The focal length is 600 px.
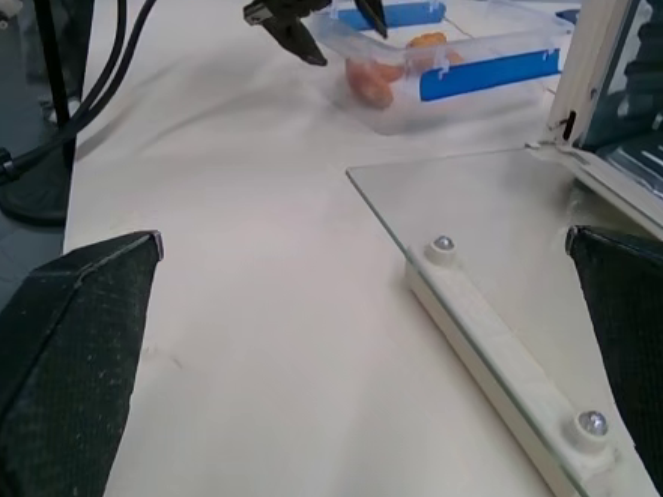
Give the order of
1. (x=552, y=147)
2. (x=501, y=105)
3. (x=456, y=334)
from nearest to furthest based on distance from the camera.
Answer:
(x=456, y=334)
(x=552, y=147)
(x=501, y=105)

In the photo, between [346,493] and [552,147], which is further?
[552,147]

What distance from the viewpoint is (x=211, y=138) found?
40.1 centimetres

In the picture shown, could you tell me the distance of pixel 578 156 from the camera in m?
0.34

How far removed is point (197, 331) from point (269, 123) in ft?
0.67

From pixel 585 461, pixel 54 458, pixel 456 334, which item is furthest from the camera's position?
pixel 456 334

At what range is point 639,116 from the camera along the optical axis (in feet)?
1.19

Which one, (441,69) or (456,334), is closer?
(456,334)

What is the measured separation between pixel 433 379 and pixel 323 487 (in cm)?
6.6

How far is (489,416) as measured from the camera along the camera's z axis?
0.769 ft

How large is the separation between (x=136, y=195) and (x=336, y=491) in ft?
0.69

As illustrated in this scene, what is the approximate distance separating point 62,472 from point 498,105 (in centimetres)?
46.0

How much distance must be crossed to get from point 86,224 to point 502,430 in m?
0.23

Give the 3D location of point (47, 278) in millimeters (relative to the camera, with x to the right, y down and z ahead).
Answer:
(-36, 4, 76)

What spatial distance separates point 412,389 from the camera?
24.3 centimetres

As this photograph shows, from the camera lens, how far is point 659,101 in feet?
1.19

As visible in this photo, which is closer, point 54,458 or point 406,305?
point 54,458

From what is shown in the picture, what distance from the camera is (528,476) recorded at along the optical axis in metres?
0.21

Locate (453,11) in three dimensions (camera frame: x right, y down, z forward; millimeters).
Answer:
(129, -251, 606)

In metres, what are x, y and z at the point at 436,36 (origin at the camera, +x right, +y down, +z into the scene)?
(0.089, -0.180, 0.489)

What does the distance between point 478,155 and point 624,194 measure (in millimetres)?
121

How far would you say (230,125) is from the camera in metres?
0.42

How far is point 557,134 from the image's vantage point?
35.5cm
